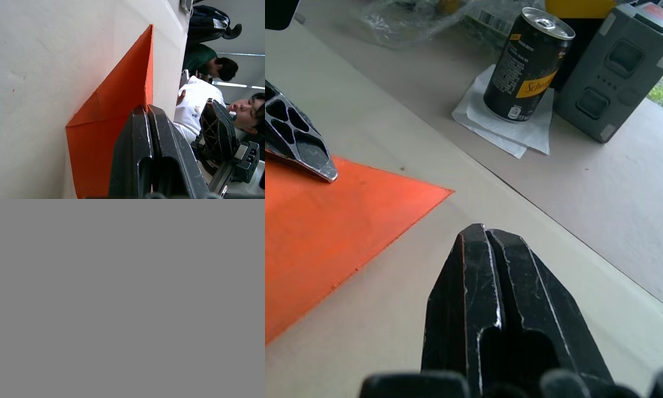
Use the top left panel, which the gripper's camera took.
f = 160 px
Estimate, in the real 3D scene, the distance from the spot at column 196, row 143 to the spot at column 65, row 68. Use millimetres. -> ~183 mm.
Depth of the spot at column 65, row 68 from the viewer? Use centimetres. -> ~9.3 cm.
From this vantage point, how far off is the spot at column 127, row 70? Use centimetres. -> ~10.2 cm.
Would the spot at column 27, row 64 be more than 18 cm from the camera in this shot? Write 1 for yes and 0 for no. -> 0
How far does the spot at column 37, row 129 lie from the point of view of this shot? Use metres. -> ~0.083 m.
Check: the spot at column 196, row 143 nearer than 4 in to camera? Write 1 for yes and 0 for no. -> 0
